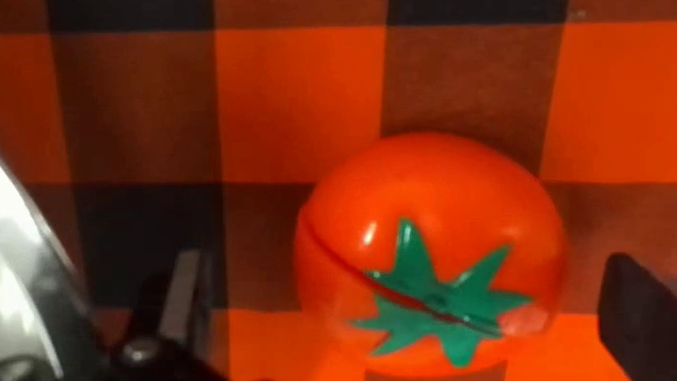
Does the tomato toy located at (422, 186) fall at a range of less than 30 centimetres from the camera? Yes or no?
Yes
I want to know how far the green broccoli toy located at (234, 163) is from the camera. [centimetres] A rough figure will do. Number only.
No green broccoli toy in view
